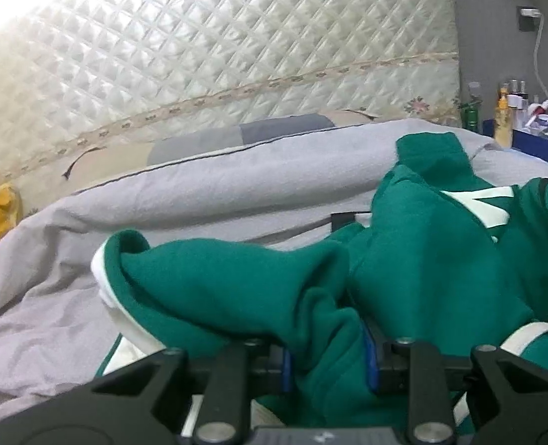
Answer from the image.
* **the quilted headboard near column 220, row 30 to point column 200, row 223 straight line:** 51.2 cm
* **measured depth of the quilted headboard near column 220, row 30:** 76.1 cm
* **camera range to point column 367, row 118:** 81.2 cm
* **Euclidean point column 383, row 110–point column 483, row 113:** 42.0 cm
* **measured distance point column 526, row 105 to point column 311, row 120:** 85.9 cm
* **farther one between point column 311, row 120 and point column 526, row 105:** point column 526, row 105
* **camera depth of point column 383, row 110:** 90.9 cm
